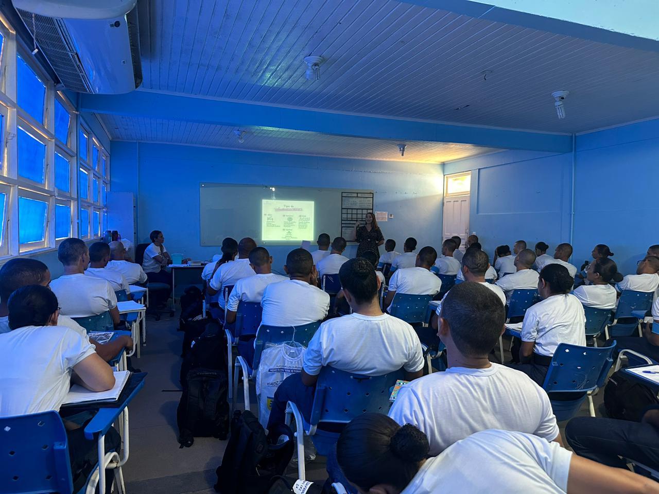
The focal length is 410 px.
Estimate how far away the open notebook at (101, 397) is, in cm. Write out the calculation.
Opposite edges: (62, 404), (126, 382)
Actual span ≈ 27.2 cm
Span in pixels = √((126 − 62)² + (404 − 382)²) = 68 px
Distance = focal length × actual span / span in pixels = 410 × 27.2 / 68 = 164.0 cm
